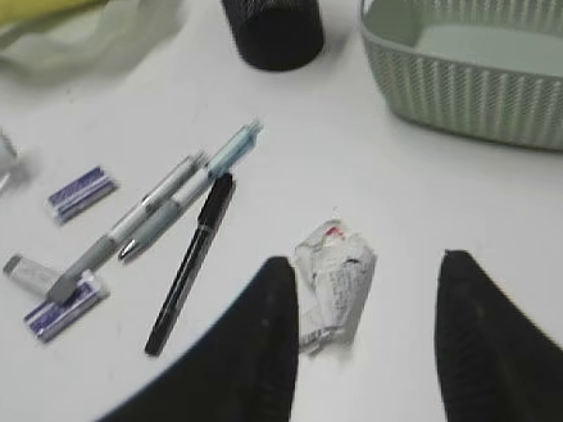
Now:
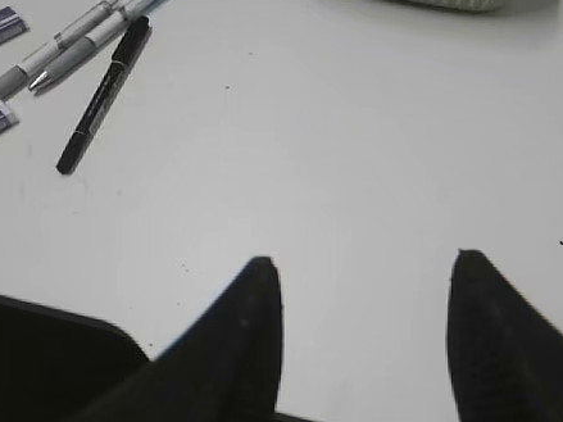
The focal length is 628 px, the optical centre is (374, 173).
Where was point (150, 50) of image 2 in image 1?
[235, 205]
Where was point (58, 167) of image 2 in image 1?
[146, 349]
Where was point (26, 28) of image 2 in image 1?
[115, 187]
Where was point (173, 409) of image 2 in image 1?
on the gripper
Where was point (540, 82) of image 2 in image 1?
out of view
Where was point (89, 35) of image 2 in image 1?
[175, 196]
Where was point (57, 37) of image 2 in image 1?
[144, 200]
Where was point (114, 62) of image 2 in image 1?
[200, 227]
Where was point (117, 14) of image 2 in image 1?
[202, 171]
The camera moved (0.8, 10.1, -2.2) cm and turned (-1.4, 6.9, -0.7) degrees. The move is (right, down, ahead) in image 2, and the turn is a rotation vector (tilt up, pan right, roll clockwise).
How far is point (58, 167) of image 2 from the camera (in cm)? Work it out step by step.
In image 1: (146, 349)
Lens distortion: small
Without the rotation = (146, 349) rotated by (1.4, -6.9, 0.7) degrees = (56, 338)
Disparity in y = 338 − 167 = 171 px
Pixels from centre = 338 − 173 = 165 px
Depth = (focal length × move down − pixels from centre × move ahead) / disparity = (628 × 10.1 − 165 × (-2.2)) / 171 = (6342.8 − (-363)) / 171 = 6705.8 / 171 = 39.2 cm
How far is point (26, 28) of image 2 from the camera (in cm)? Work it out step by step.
In image 1: (115, 187)
Lens distortion: small
Without the rotation = (115, 187) rotated by (1.4, -6.9, 0.7) degrees = (21, 168)
Disparity in y = 168 − 28 = 140 px
Pixels from centre = 168 − 173 = -5 px
Depth = (focal length × move down − pixels from centre × move ahead) / disparity = (628 × 10.1 − (-5) × (-2.2)) / 140 = (6342.8 − 11) / 140 = 6331.8 / 140 = 45.2 cm
